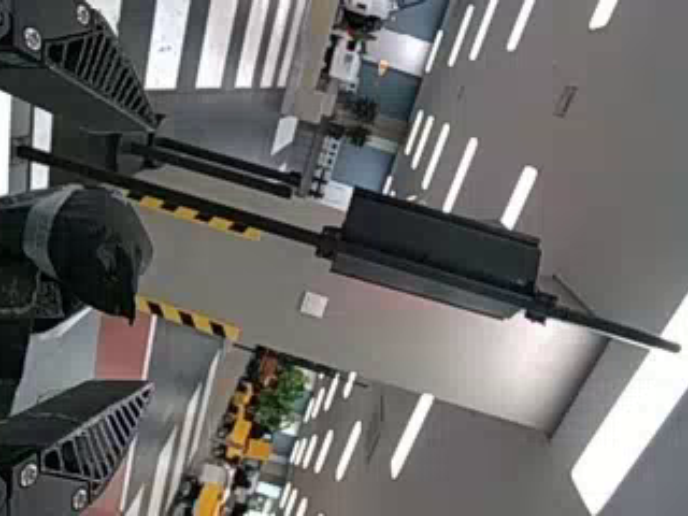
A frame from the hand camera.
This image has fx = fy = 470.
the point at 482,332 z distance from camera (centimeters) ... 249.8
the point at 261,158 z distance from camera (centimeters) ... 597.8
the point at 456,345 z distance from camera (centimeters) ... 252.6
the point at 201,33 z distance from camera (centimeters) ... 282.3
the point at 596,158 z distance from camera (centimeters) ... 315.8
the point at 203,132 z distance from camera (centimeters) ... 340.2
